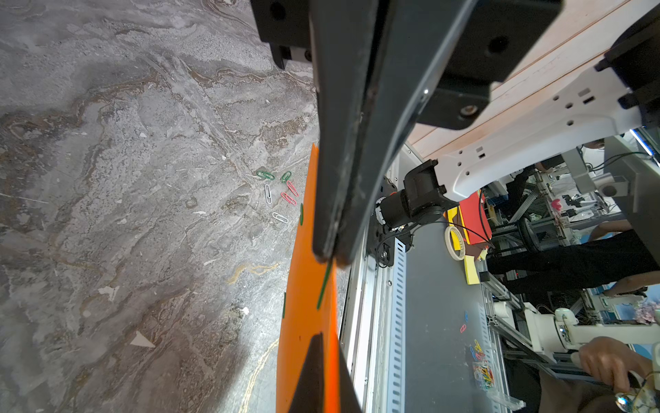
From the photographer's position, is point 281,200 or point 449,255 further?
point 449,255

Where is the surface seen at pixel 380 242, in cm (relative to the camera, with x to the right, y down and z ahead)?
(10.4, 5.4, 43.0)

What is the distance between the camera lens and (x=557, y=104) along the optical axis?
0.889 ft

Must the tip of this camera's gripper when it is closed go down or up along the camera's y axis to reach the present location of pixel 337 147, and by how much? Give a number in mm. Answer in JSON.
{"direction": "up", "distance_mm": 67}

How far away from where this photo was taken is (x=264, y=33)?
8.7cm

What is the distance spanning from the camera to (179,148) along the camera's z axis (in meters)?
0.27

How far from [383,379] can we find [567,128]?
384mm

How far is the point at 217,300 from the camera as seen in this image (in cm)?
24.5

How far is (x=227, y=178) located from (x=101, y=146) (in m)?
0.12

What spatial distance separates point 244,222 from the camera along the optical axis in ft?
0.95

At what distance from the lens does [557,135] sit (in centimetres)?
27.0

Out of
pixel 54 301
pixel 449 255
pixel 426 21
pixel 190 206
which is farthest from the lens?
pixel 449 255

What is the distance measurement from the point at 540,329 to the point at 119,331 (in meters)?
1.08

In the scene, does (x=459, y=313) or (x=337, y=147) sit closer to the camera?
(x=337, y=147)

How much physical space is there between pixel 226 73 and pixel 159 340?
33.5cm

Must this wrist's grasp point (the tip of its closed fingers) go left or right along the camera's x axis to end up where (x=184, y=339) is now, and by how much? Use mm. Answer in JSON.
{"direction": "left", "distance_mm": 131}

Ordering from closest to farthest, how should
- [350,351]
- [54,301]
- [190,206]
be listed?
[54,301], [190,206], [350,351]

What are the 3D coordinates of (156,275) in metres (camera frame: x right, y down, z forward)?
(-0.159, 0.057, 0.219)

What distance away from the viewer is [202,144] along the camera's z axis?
29.0cm

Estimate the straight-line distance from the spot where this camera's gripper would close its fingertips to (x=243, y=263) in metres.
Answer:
0.20

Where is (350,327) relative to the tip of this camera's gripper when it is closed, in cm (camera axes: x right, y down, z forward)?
(3.8, 10.9, 24.6)

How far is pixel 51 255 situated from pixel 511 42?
303 millimetres

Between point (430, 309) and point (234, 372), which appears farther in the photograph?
point (430, 309)

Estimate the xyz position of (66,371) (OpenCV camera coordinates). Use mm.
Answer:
(-189, 110, 169)

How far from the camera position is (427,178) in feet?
1.25

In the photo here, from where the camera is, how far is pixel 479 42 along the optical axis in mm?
69

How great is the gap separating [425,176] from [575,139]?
0.17 metres
